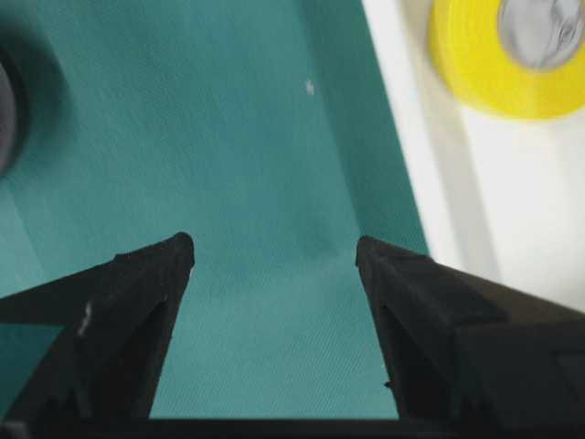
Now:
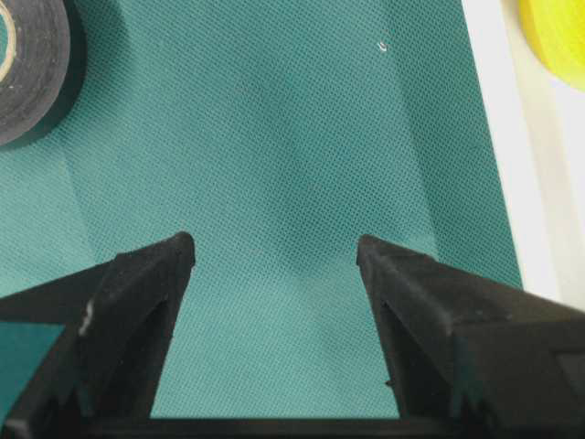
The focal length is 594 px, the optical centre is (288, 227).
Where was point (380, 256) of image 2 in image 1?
on the gripper
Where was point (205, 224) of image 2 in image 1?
hidden
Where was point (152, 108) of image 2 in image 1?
[97, 154]
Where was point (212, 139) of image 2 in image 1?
[157, 179]
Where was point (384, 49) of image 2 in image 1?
[311, 89]
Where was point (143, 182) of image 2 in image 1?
[95, 223]
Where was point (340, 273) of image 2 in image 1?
[282, 291]
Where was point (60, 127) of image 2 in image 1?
[8, 177]
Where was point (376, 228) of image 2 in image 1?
[312, 249]
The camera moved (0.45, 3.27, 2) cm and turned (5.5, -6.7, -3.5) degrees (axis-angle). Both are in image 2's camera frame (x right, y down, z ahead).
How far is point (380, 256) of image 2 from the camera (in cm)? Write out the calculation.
Same point in image 1: it moves with the camera, so can't triangulate
Depth by eye ~ 13.2 cm
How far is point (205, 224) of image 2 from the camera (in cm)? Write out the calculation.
Same point in image 1: hidden, so can't triangulate
Depth by eye ~ 21.2 cm
